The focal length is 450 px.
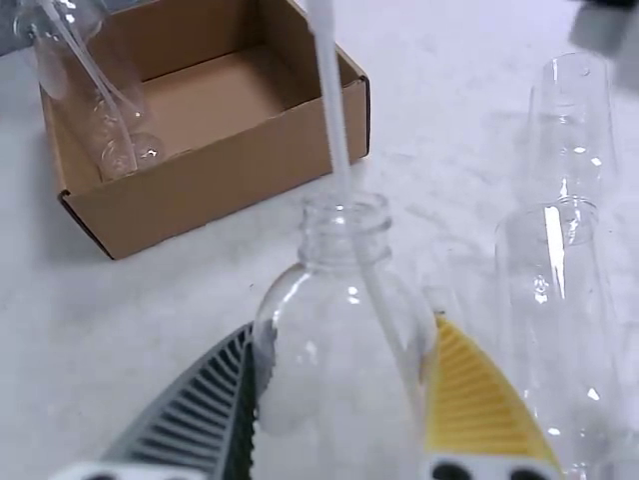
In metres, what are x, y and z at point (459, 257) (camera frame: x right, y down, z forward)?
(0.069, 0.008, 0.224)

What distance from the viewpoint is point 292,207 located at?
0.25 meters

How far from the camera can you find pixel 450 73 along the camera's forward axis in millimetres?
314

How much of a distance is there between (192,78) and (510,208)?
23.9 centimetres

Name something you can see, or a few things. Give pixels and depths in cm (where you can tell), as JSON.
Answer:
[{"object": "clear bottle", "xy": [329, 301]}, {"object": "cardboard box", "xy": [211, 180], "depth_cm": 23.3}]

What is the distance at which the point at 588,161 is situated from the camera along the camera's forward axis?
25.6cm

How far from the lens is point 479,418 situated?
8.8 centimetres

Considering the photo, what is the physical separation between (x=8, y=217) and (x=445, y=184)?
9.93 inches

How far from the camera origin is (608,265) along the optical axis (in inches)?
8.53

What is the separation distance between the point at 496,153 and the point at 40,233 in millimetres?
264

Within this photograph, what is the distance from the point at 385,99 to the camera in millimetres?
302

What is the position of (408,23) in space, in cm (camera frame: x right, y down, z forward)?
(7.0, -17.2, 35.6)

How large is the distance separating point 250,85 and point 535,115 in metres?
0.19

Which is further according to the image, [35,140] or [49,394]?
[35,140]

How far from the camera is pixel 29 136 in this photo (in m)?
0.31

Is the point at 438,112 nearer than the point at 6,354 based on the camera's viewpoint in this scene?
No

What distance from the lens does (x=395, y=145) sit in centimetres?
27.4

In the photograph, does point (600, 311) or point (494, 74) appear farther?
point (494, 74)
